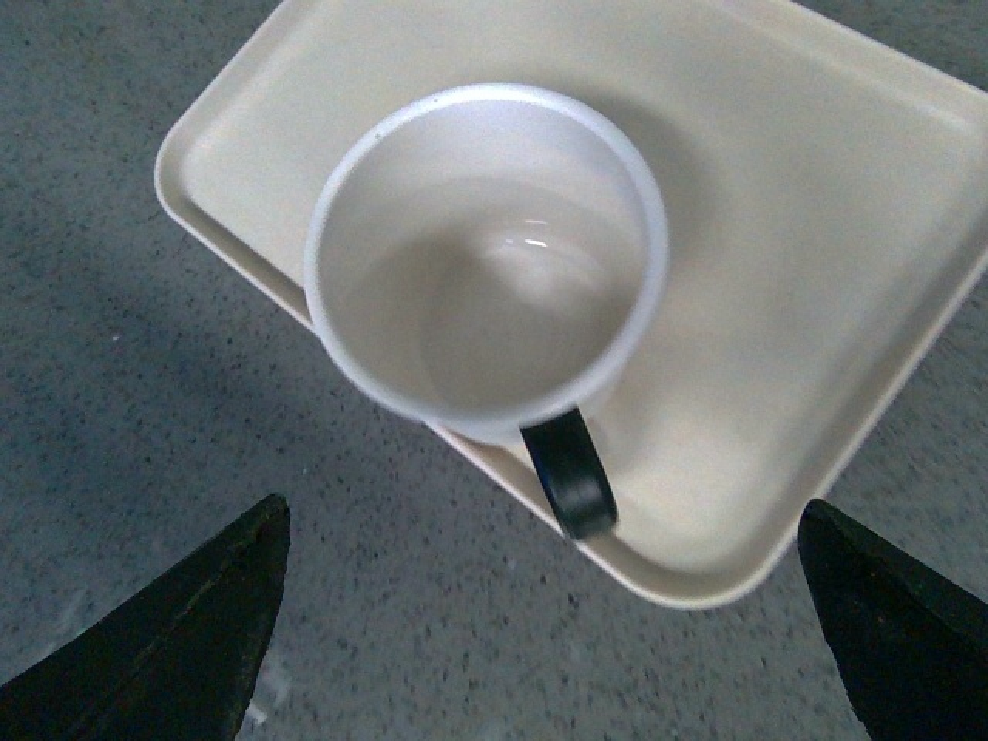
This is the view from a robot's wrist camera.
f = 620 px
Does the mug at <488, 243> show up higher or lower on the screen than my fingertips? Higher.
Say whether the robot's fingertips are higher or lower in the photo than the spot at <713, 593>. Higher.
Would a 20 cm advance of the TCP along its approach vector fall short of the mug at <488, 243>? Nope.
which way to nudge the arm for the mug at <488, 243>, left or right Left.
